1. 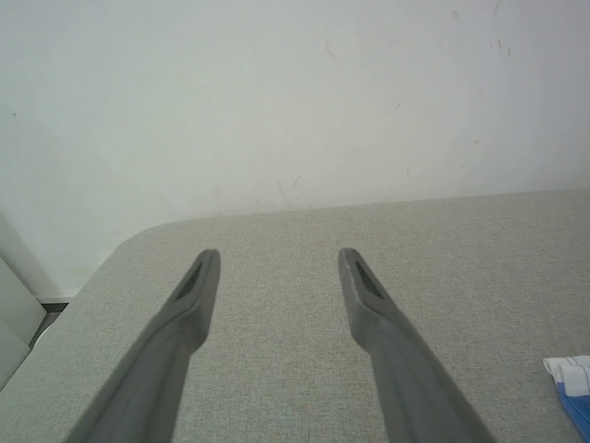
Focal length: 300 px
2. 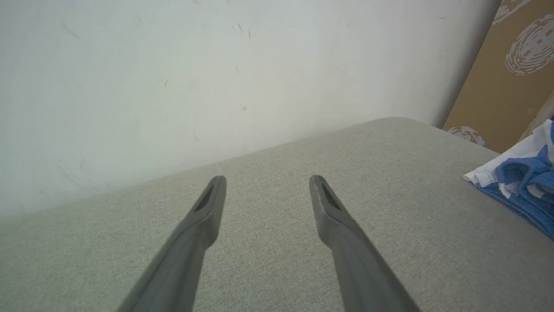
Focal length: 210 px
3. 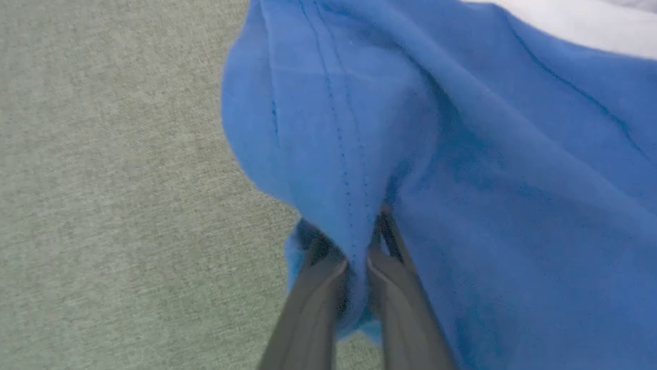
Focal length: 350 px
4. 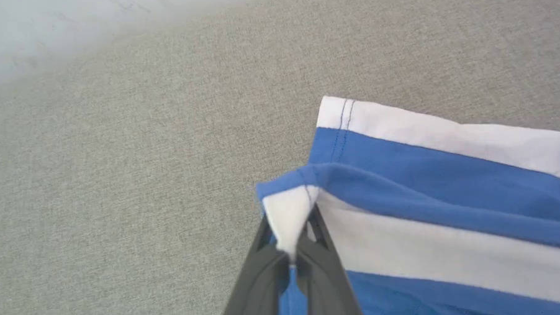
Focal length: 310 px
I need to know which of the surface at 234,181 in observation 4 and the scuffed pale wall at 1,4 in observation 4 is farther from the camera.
the scuffed pale wall at 1,4 in observation 4
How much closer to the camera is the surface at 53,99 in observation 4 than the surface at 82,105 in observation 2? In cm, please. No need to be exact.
9 centimetres
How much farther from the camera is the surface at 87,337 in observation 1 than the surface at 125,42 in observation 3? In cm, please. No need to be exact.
19 centimetres
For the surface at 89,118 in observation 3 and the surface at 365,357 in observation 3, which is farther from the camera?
the surface at 89,118 in observation 3
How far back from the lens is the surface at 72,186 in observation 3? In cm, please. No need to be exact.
14 centimetres
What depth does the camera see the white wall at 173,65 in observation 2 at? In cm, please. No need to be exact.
40 centimetres
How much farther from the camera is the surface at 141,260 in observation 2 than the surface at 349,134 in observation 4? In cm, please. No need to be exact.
3 centimetres
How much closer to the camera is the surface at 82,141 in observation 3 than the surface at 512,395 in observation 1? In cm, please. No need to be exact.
8 centimetres
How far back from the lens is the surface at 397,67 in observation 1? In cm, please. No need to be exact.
51 centimetres
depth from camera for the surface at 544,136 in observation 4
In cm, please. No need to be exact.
17 centimetres
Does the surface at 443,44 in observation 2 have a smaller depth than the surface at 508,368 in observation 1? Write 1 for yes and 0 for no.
0
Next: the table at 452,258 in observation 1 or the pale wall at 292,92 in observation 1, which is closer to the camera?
the table
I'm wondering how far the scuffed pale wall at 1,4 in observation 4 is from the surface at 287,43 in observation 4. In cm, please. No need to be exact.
35 centimetres
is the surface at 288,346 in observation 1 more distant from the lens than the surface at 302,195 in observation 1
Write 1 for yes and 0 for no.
0
